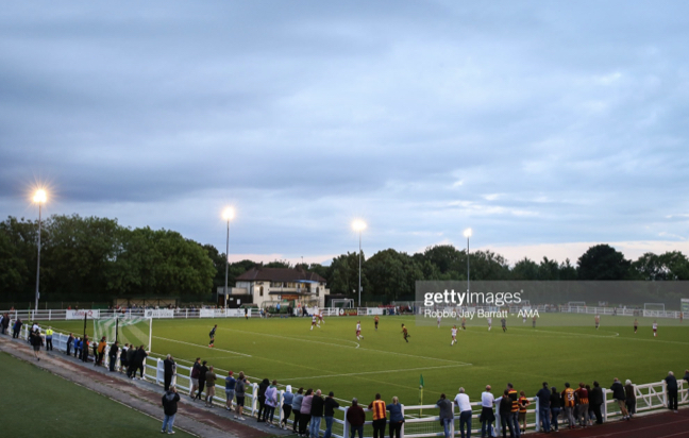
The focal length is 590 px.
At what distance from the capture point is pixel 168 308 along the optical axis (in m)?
72.0

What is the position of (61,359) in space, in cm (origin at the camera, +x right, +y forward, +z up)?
(-1460, 3045, -726)

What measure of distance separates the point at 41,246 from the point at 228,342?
161 ft

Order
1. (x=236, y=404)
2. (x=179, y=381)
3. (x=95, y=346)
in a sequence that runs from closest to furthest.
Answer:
1. (x=236, y=404)
2. (x=179, y=381)
3. (x=95, y=346)

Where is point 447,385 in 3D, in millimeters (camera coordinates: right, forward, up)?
(4336, 24984, -7032)

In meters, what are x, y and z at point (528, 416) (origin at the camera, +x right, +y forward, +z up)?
(6.04, 19.34, -6.45)

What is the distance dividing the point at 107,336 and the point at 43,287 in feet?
179

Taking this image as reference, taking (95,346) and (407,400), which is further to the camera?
(95,346)

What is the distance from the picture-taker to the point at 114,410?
18.6 meters

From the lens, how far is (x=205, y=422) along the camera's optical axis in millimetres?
17625

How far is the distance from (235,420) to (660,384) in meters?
14.9

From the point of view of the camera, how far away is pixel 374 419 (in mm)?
15359

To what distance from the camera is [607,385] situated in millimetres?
25656

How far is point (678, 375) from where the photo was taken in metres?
28.8

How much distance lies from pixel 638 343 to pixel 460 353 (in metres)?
16.9

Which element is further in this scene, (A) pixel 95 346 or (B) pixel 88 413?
(A) pixel 95 346

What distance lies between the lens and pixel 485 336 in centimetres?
4978

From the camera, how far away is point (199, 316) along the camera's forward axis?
2768 inches

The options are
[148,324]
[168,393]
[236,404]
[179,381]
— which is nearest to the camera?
[168,393]

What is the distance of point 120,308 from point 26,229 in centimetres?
2341

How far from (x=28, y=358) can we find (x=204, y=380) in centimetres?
1426

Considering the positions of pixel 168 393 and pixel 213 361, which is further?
pixel 213 361

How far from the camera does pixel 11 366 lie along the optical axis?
2723cm
